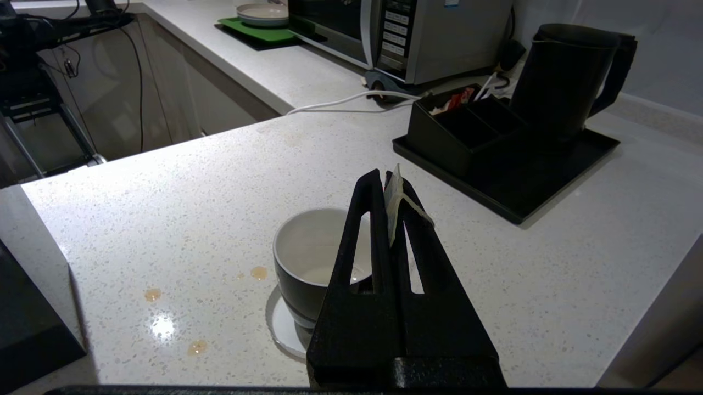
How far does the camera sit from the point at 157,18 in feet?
4.18

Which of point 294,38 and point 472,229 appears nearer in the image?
point 472,229

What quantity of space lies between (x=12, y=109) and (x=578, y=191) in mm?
1458

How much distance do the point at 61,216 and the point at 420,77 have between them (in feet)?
2.18

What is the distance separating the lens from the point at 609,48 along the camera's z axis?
0.52 meters

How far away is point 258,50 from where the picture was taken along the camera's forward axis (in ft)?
3.22

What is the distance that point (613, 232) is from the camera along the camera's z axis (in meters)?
0.48

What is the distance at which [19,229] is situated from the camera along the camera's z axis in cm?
26.9

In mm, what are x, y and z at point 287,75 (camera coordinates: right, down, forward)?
(-156, -302, 849)

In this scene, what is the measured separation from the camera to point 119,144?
1616mm

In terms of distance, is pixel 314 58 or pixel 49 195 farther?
pixel 314 58

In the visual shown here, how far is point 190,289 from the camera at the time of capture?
366mm

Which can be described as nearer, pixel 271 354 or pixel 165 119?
pixel 271 354

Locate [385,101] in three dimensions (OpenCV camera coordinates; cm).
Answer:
(6.8, -21.2, 74.9)

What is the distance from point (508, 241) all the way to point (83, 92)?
166.4 cm

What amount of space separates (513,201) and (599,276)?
0.14 m

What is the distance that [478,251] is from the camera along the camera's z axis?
43.6cm
